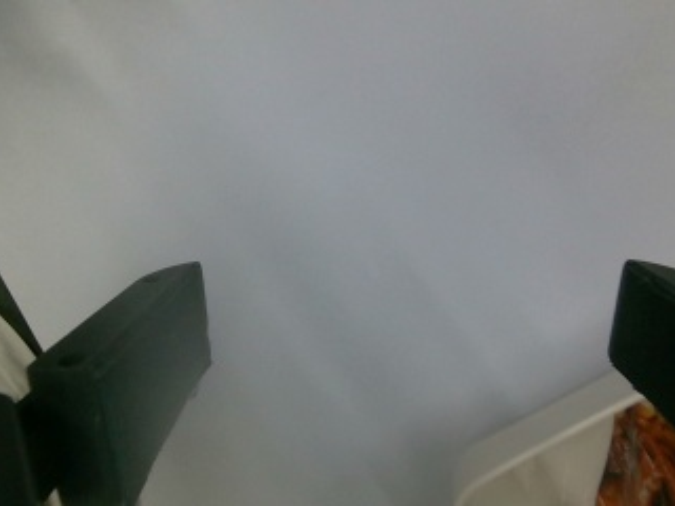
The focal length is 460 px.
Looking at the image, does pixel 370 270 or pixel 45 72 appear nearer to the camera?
pixel 370 270

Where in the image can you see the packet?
[663,466]

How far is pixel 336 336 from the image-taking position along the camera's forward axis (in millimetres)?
254

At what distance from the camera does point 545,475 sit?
236 mm

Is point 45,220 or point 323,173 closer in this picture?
point 323,173

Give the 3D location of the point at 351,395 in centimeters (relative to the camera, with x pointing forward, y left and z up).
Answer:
(25.3, -0.8, -7.9)

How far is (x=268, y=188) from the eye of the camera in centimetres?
25.7

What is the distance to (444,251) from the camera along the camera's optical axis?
0.245 meters

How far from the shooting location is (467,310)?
24.4 centimetres

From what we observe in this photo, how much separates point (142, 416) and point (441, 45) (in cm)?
23.4

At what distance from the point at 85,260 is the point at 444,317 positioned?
206mm

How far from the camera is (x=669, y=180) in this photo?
228 millimetres

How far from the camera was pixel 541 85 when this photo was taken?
0.773ft

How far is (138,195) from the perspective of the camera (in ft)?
0.877

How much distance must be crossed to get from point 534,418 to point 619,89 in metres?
0.176

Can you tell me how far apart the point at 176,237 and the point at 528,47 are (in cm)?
21.8

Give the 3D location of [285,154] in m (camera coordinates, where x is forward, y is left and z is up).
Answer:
(0.255, 0.028, 0.054)

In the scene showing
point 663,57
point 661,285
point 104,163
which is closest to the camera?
point 661,285
